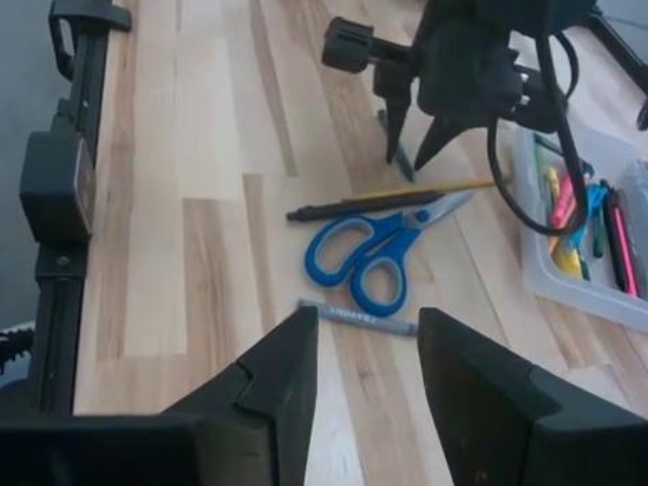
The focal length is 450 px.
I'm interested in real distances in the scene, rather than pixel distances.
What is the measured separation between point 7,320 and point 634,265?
1.176 m

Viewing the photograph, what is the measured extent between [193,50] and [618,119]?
1.777 feet

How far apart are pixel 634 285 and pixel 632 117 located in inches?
13.66

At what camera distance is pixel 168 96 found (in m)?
0.361

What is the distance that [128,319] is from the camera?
0.251m

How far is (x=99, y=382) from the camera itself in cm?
22.8

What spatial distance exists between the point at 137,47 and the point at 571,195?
0.407 m

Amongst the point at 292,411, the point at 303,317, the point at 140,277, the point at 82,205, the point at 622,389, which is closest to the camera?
the point at 292,411

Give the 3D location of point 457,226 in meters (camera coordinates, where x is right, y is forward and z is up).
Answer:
(0.112, 0.376, 0.014)

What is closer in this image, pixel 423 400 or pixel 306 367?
pixel 306 367

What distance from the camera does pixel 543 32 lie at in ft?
0.760

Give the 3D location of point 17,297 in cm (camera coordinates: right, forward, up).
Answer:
(-71.6, 104.3, -12.6)

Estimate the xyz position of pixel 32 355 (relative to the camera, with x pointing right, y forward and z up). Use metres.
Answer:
(-0.148, 0.226, -0.057)

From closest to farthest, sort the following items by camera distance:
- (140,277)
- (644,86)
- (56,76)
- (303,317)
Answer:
(303,317), (140,277), (644,86), (56,76)

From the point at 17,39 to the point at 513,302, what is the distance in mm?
1811

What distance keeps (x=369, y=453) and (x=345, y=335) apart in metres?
0.070

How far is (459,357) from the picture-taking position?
0.080 metres

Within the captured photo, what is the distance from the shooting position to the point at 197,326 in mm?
261

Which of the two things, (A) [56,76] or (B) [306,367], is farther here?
(A) [56,76]

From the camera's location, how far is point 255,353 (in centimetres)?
7.8

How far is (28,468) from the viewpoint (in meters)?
0.036

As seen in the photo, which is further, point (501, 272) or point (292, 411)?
point (501, 272)

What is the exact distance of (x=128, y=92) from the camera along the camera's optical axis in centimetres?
35.1
